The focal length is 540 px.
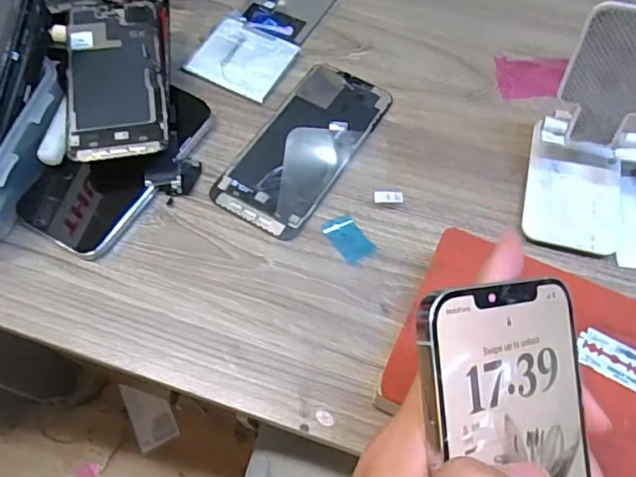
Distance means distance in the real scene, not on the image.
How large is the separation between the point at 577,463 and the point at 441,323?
8.9 cm

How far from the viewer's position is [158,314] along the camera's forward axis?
14.04 inches

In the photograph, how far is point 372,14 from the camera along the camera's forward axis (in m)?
0.48

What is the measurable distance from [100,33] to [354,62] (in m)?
0.20

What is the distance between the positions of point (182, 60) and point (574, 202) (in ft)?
1.09

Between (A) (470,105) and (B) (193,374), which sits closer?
(B) (193,374)

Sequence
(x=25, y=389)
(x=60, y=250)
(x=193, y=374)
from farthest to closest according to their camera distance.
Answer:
(x=25, y=389) > (x=60, y=250) > (x=193, y=374)

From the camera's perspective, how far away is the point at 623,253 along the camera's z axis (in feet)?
1.18

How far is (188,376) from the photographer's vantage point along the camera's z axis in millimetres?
335

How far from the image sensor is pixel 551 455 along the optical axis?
19.3 centimetres

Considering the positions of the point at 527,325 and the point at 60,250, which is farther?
the point at 60,250

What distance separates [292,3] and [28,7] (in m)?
0.21

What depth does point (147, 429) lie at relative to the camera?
101.7cm

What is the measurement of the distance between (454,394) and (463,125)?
0.29 metres

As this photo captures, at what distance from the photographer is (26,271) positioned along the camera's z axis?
0.38 meters

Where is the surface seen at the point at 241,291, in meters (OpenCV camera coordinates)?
(-0.051, 0.036, 0.364)

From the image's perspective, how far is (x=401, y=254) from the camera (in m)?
0.37

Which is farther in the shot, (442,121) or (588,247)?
(442,121)

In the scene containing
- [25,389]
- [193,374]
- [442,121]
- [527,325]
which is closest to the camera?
[527,325]

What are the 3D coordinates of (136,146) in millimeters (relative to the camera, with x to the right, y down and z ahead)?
(-125, -64, 378)

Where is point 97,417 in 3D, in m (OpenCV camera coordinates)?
(-0.412, 0.335, 1.029)

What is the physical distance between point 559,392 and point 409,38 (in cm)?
35.7

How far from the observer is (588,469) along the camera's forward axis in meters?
0.20
